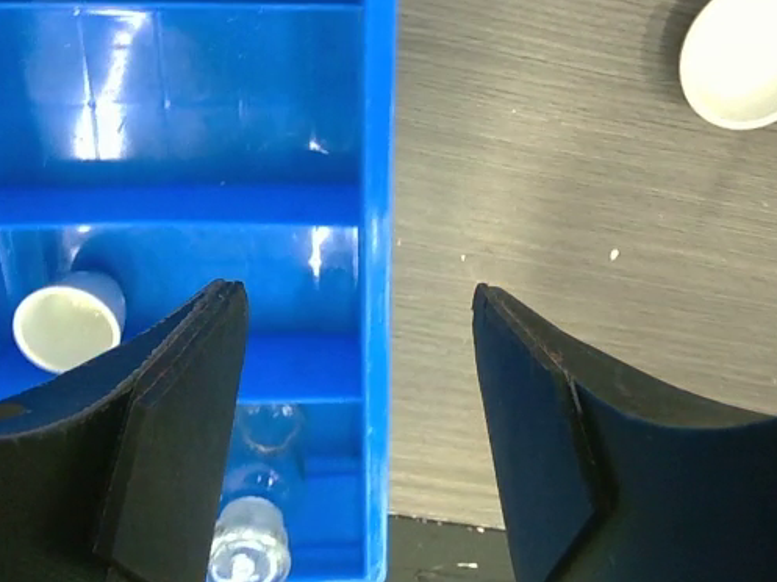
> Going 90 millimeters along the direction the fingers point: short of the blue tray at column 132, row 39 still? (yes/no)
Yes
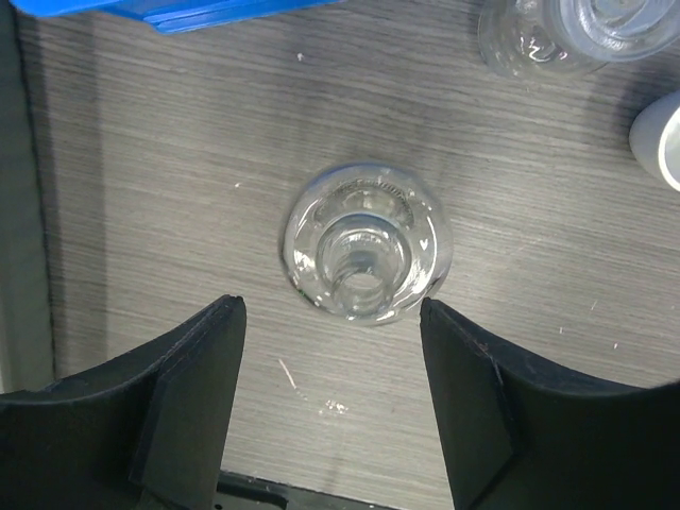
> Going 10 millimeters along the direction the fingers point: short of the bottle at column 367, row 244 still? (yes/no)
Yes
